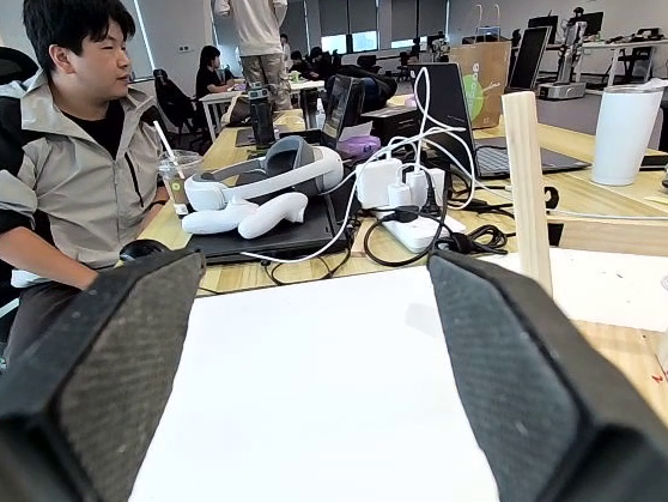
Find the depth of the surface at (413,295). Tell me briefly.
The surface at (413,295) appears at a camera distance of 0.444 meters.
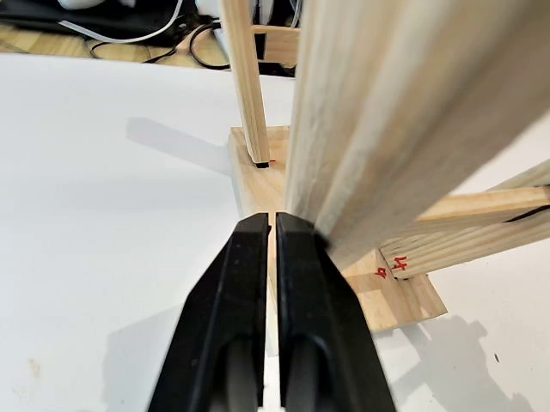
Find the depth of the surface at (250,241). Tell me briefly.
The surface at (250,241) appears at a camera distance of 0.074 meters.
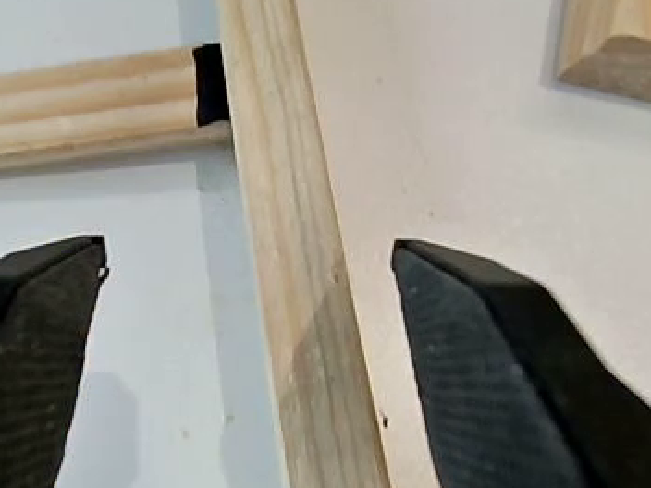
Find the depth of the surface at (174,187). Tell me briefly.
The surface at (174,187) appears at a camera distance of 0.153 meters.
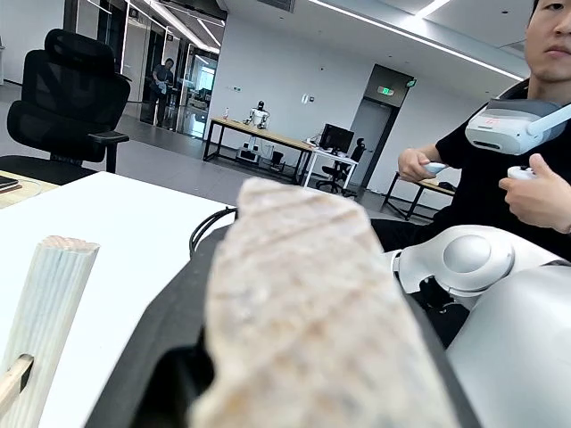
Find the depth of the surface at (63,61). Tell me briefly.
The surface at (63,61) appears at a camera distance of 1.416 meters.
